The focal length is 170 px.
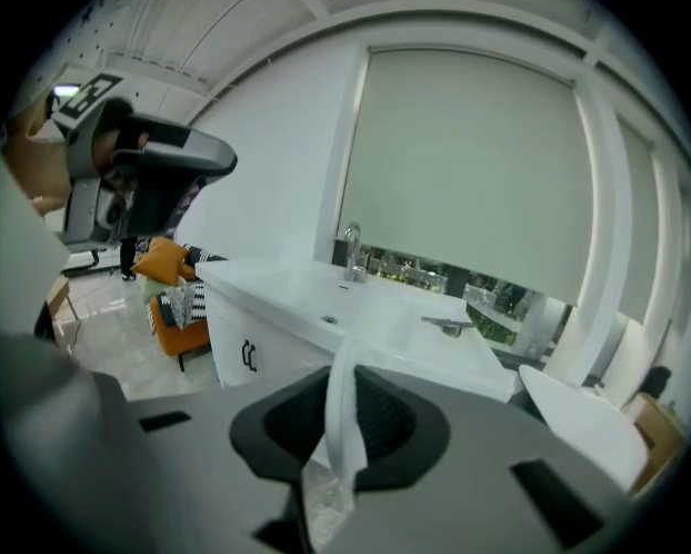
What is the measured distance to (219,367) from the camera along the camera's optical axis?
68.5 centimetres

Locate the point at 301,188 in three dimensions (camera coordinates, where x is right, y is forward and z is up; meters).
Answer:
(-0.241, 0.854, 0.489)

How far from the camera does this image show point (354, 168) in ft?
2.960

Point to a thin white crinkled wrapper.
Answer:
[336, 463]

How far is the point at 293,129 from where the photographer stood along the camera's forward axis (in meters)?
0.817

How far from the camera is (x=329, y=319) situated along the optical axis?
66.0 cm

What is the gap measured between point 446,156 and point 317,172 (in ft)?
2.245

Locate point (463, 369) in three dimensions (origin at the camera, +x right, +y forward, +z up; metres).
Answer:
(0.244, 0.275, -0.189)

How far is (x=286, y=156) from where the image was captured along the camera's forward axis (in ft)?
2.838

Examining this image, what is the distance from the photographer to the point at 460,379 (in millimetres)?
224

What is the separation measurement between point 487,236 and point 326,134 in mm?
987

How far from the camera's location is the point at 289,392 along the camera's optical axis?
0.222 feet

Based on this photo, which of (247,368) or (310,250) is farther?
(310,250)

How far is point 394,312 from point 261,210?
3.296 feet

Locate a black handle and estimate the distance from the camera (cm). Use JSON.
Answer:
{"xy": [250, 353], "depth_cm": 48.4}

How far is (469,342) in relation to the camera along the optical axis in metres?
0.376

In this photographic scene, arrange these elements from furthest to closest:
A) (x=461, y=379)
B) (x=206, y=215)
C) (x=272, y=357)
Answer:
(x=206, y=215) > (x=272, y=357) > (x=461, y=379)

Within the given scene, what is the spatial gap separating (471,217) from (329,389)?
953 mm

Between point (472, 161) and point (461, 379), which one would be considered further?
point (472, 161)
